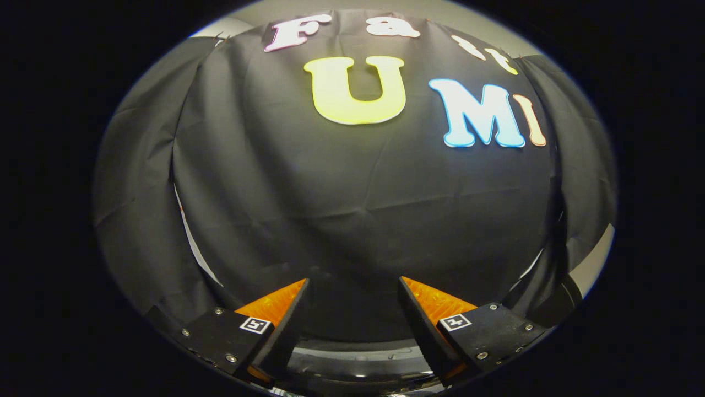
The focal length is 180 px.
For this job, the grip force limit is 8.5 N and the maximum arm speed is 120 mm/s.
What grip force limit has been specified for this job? The specified grip force limit is 8.5 N.
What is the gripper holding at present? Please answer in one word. Nothing
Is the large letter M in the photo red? No, the large letter M is blue.
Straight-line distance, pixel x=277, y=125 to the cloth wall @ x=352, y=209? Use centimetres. About 34.7 centimeters, straight-line.
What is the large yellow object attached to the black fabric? A letter U
